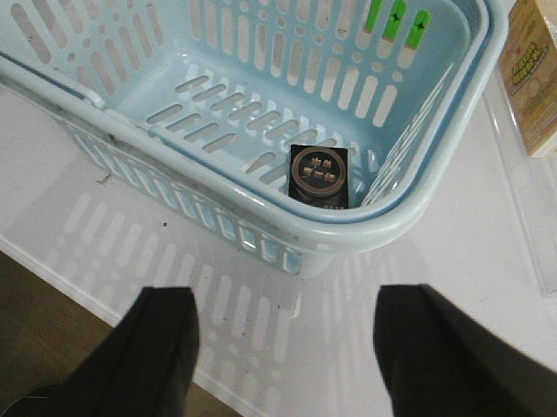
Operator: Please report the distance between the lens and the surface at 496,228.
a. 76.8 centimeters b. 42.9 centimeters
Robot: b
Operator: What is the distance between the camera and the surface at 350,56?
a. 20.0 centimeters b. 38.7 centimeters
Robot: b
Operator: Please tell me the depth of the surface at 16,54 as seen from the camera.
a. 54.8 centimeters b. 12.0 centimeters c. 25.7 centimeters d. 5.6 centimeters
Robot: c
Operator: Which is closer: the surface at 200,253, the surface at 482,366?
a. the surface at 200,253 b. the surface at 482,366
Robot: b
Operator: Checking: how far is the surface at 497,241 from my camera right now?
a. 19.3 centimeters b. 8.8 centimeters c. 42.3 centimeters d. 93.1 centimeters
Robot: c
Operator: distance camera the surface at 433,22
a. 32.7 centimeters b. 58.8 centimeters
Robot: a
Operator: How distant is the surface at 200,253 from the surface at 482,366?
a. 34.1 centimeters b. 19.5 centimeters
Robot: a
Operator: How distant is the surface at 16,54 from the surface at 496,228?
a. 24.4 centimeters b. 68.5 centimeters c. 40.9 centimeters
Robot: c
